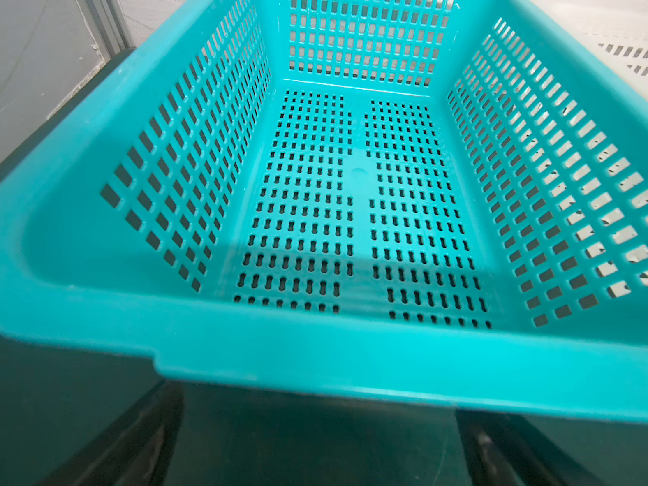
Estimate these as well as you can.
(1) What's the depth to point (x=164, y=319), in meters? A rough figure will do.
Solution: 0.06
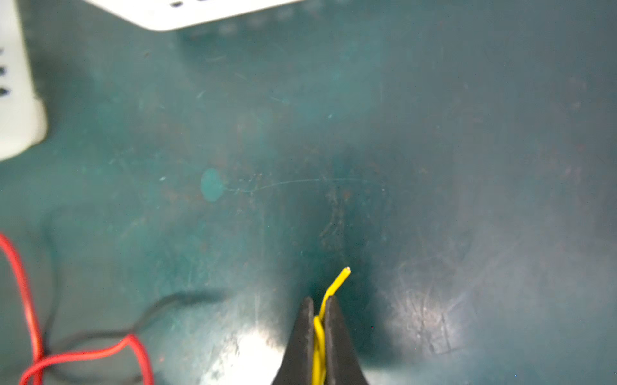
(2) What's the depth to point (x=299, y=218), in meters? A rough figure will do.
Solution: 0.10
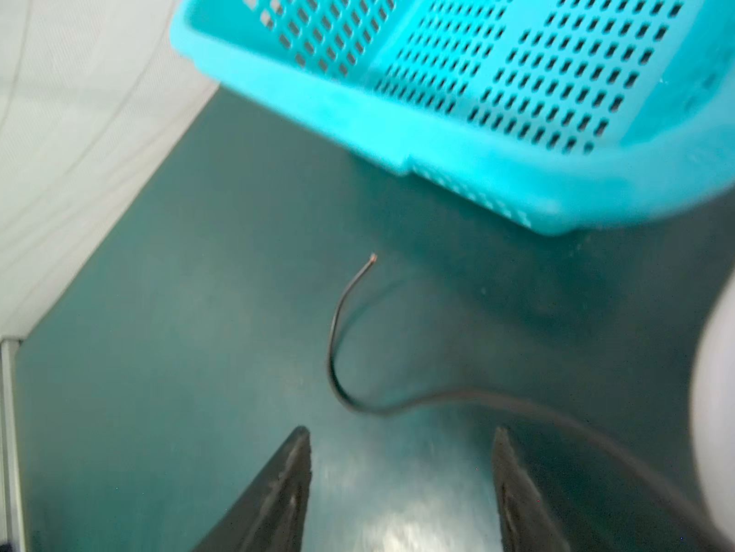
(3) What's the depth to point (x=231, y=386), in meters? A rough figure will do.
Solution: 0.23
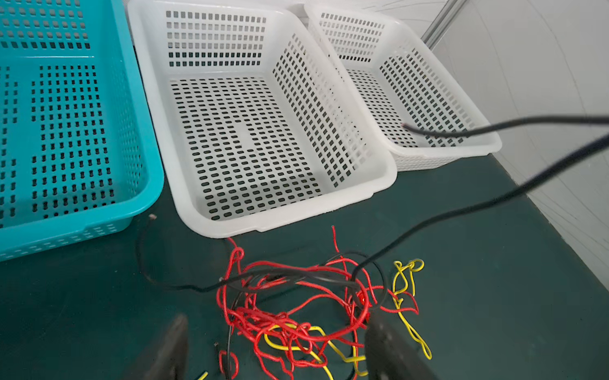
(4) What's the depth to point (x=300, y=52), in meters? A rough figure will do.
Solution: 0.45
